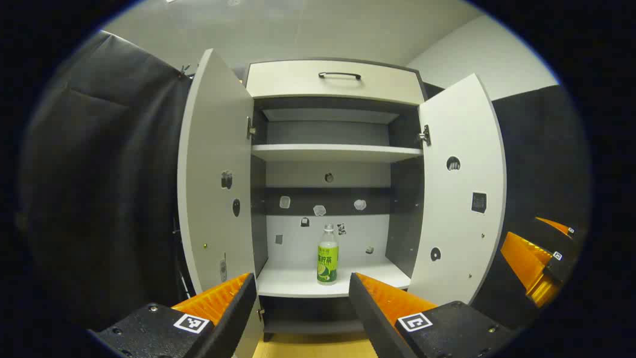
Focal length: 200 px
**Question:** Estimate the camera's range to point (193, 217).
**Answer:** Somewhere near 20.1 centimetres.

**Question:** Is it more than 340 centimetres from the camera to point (319, 50)? Answer yes or no.
**Answer:** No.

**Question:** What's the camera depth reading for point (403, 320)?
**Answer:** Roughly 6.2 centimetres.

**Question:** Could you estimate how far point (323, 47) is from the camera?
**Answer:** About 160.2 centimetres.

**Question:** Depth of point (302, 272) from the viewer?
**Answer:** The depth is 60.4 centimetres.

**Question:** Need depth of point (164, 227) from the camera.
**Answer:** It's roughly 58.8 centimetres from the lens.

**Question:** If I drew a straight line from point (203, 215) to point (193, 217), how long would it be?
**Answer:** Roughly 2.7 centimetres in a straight line.

